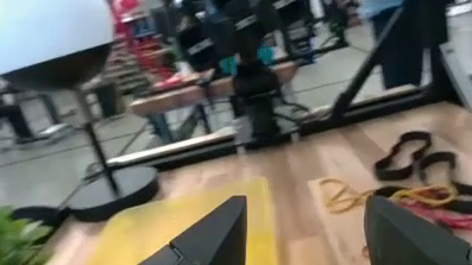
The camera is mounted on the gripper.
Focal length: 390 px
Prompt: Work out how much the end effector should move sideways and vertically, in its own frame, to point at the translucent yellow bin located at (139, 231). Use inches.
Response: left: 7.0 inches, down: 7.6 inches

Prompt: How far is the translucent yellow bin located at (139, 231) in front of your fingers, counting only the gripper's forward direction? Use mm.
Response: approximately 300 millimetres

